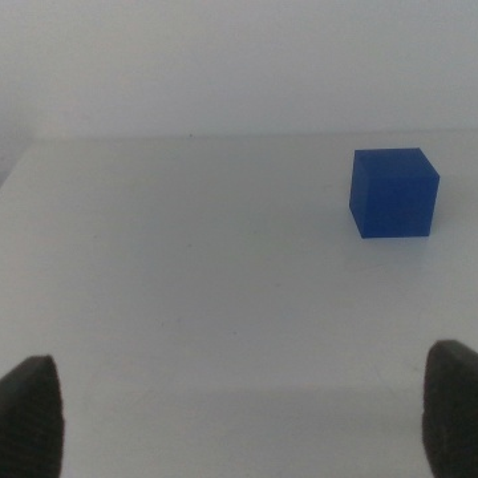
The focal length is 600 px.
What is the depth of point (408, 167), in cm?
44.6
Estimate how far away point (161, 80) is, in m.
0.605
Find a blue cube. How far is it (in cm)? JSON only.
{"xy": [395, 174], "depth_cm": 43.5}
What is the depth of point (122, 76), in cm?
60.2
